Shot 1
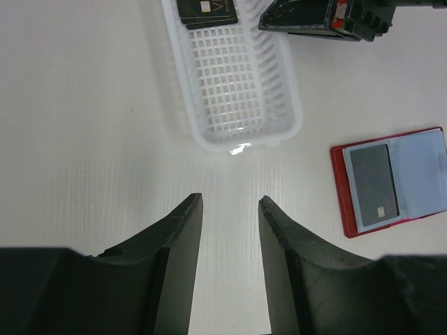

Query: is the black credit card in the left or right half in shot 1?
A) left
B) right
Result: B
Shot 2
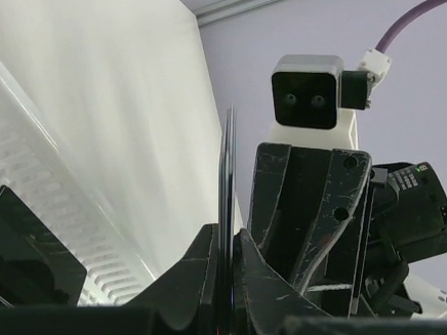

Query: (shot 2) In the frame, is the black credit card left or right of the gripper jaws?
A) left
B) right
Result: A
